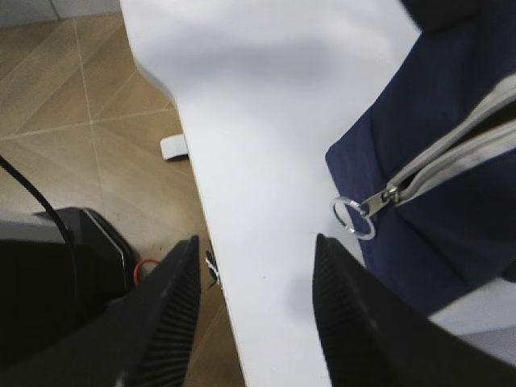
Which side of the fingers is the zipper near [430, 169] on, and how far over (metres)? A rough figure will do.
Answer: Right by 0.07 metres
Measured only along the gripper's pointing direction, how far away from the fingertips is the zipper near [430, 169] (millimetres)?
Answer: Approx. 39 millimetres
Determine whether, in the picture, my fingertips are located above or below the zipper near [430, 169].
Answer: Below
